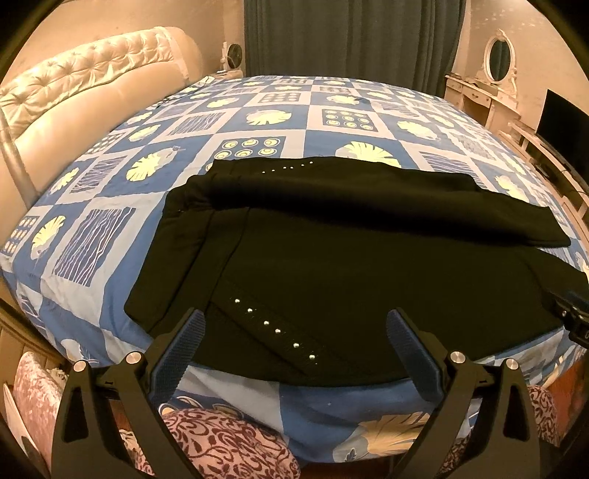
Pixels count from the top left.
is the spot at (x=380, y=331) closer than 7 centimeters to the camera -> no
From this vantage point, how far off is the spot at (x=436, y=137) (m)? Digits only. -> 0.52
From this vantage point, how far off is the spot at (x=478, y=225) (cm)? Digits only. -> 25
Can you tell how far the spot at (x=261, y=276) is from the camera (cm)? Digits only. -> 21
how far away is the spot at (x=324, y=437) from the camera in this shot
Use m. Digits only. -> 0.13
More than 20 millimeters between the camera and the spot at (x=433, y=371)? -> yes
